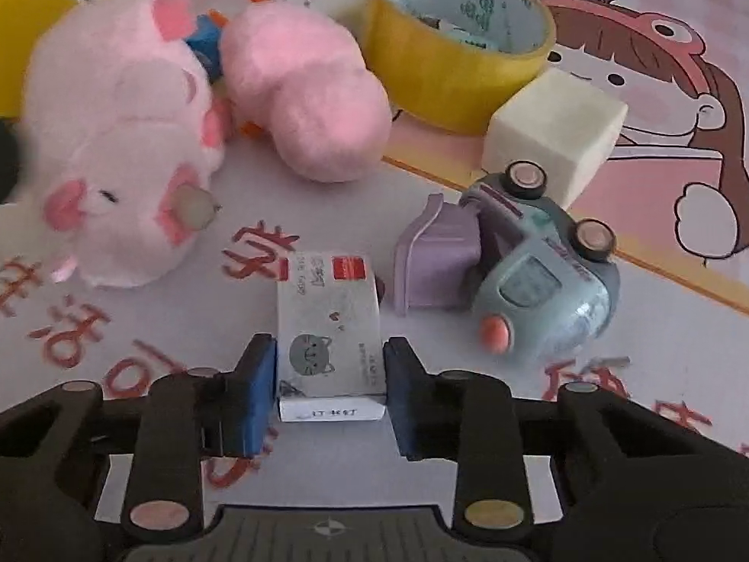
1. What horizontal direction, left or right, takes the cream cube at x=557, y=132 to the pink plush pig in this picture?
Left
2. To end up at the cream cube at x=557, y=132, should the small white card box at x=328, y=326 be nudged left or right?
Right
3. Left or right: in which direction does the grey-blue toy car need to move to be horizontally centred, with the camera kept still?
Left
4. When the small white card box at x=328, y=326 is moved to the pink plush pig, is the motion up or down in the image?
Up
